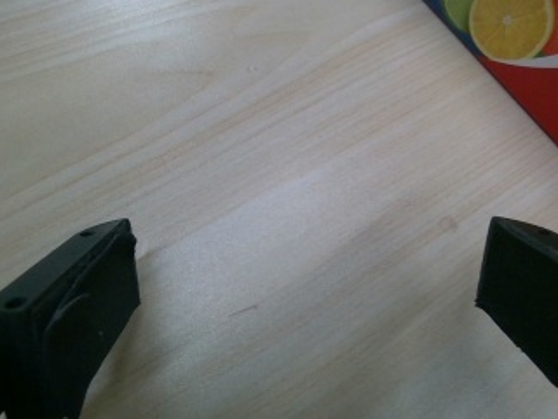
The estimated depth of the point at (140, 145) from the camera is 118 millimeters.
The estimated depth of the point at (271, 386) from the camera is 96 millimeters.
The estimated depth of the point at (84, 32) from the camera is 133 millimeters.
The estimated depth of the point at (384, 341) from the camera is 105 millimeters.
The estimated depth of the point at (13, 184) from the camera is 108 millimeters.
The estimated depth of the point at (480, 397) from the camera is 102 millimeters.
